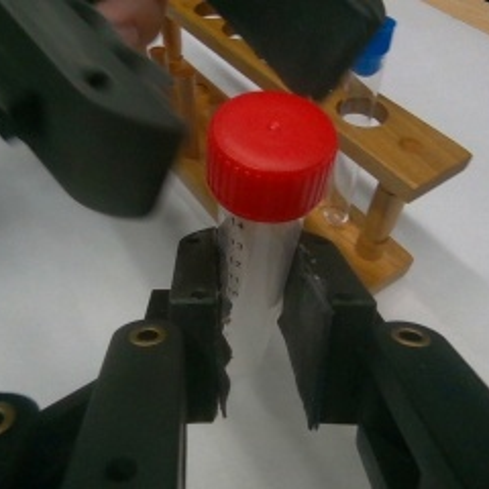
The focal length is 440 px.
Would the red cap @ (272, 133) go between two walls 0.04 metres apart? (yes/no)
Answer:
Yes.
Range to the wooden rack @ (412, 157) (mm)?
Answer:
Approximately 177 millimetres.
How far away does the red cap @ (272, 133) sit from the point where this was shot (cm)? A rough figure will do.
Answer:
Approximately 6 centimetres.
